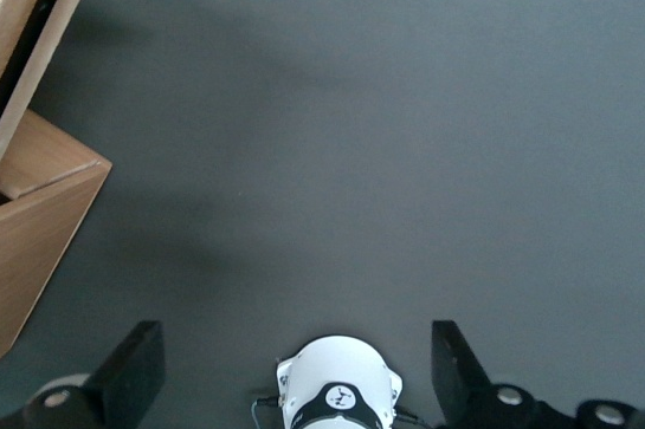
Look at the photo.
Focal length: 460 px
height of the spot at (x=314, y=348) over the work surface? 2.0 centimetres
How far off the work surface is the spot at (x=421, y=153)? 0.0 centimetres
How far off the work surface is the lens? 58.4 centimetres
